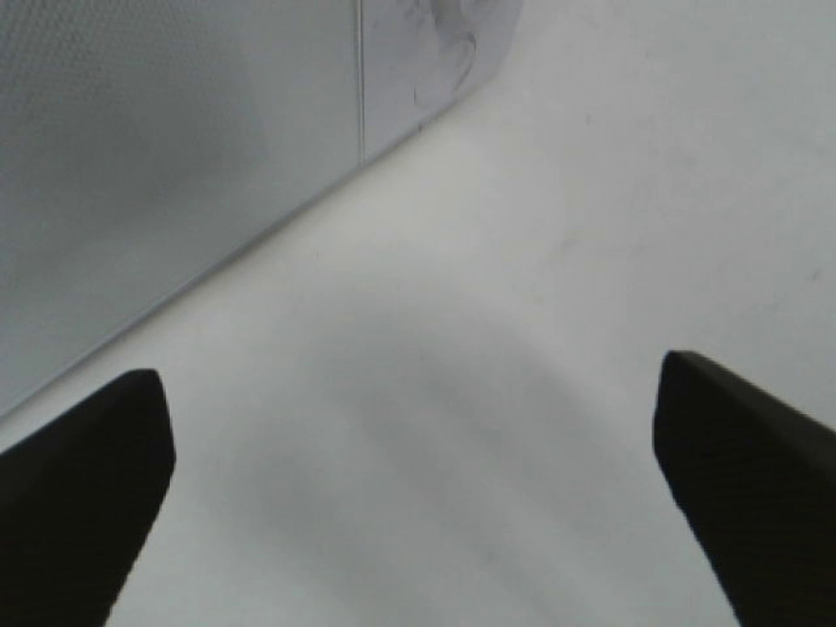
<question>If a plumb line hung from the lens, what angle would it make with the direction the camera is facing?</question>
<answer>22°</answer>
